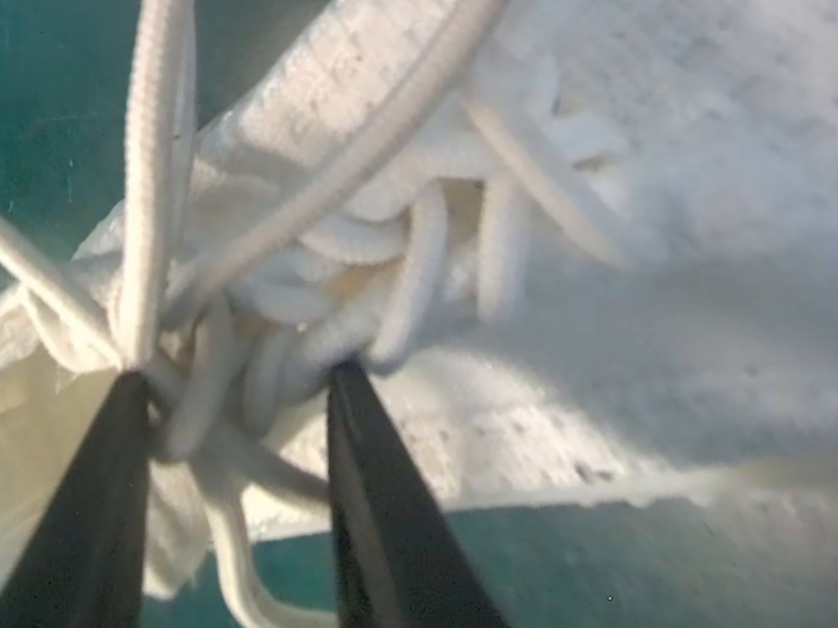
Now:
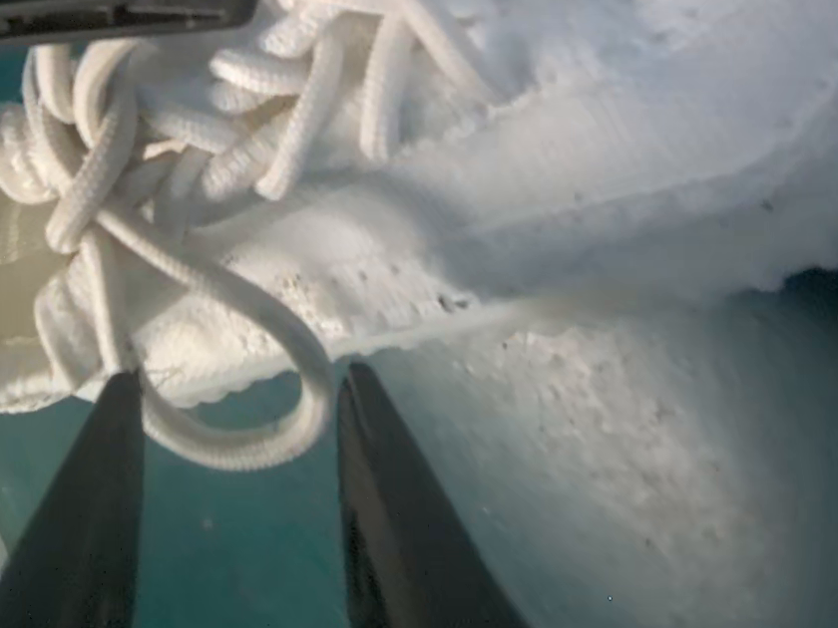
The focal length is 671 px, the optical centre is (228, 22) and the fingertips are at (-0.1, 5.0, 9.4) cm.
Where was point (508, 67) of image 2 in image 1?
[653, 228]
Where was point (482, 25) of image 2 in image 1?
[611, 169]
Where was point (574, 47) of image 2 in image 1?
[735, 192]
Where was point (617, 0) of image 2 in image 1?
[784, 130]
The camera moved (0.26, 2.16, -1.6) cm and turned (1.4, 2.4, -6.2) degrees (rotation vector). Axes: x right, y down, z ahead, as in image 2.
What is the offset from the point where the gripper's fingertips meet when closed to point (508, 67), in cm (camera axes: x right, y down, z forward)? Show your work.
In image 1: (653, 228)
Lens distortion: small
Corrected for the turn = (653, 228) rotated by (-1.4, -2.4, 6.2) degrees = (593, 283)
Shift in y = 283 - 67 = 216 px
Pixels from centre = 283 - 22 = 261 px
Depth = (focal length · move down - pixels from centre · move ahead) / shift = (671 · 2.16 - 261 · (-1.6)) / 216 = (1449.36 - (-417.6)) / 216 = 1866.96 / 216 = 8.6 cm
Right of the camera = (x - centre x) · depth / focal length = (508 - 228) · 8.6 / 671 = 3.6 cm
Down from the camera = (y - centre y) · depth / focal length = (67 - 22) · 8.6 / 671 = 0.6 cm
From the fingertips = (right, down, depth) - fingertips = (3.6, 0.6, 8.6) - (-0.1, 5.0, 9.4) = (3.7, -4.4, -0.8) cm
Would the fingertips close on that exact spot? no
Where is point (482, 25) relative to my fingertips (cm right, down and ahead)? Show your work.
In image 1: (611, 169)
Lens distortion: small
Corrected for the turn = (611, 169) rotated by (-1.4, -2.4, 6.2) degrees = (558, 221)
Shift in y = 221 - 25 = 196 px
Pixels from centre = 221 - 22 = 199 px
Depth = (focal length · move down - pixels from centre · move ahead) / shift = (671 · 2.16 - 199 · (-1.6)) / 196 = (1449.36 - (-318.4)) / 196 = 1767.76 / 196 = 9.0 cm
Right of the camera = (x - centre x) · depth / focal length = (482 - 228) · 9.0 / 671 = 3.4 cm
Down from the camera = (y - centre y) · depth / focal length = (25 - 22) · 9.0 / 671 = 0.0 cm
From the fingertips = (right, down, depth) - fingertips = (3.4, 0.0, 9.0) - (-0.1, 5.0, 9.4) = (3.5, -5.0, -0.4) cm
Would the fingertips close on that exact spot? no
